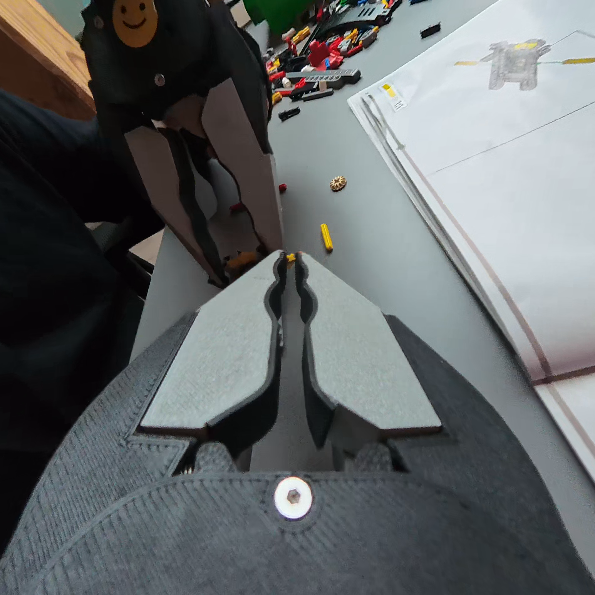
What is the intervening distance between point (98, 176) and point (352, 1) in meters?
0.371

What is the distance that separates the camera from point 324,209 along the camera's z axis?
23.2 centimetres

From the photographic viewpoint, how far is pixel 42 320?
0.260 metres

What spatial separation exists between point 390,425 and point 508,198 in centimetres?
13.9

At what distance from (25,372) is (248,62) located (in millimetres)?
261

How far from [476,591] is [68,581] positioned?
0.054 meters

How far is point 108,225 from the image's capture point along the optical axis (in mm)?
474

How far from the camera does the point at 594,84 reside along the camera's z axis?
0.161m

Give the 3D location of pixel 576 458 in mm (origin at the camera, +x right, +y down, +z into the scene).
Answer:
(95, 55, 111)

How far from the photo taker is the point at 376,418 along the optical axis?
0.222ft

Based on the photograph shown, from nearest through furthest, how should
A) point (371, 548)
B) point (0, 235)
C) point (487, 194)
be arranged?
1. point (371, 548)
2. point (487, 194)
3. point (0, 235)

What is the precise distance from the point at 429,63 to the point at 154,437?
0.310 meters

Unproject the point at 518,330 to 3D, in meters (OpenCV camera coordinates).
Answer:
(0.083, 0.012, 0.120)

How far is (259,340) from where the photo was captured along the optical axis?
0.283ft

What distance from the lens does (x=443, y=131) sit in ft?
0.644

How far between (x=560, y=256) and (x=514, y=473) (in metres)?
0.104

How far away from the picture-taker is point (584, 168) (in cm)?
14.1

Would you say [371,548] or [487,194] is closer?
[371,548]

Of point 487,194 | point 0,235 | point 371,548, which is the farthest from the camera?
point 0,235

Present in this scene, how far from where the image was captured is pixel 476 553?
4.6cm

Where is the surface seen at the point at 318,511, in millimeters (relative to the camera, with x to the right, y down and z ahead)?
(3, 33, 50)
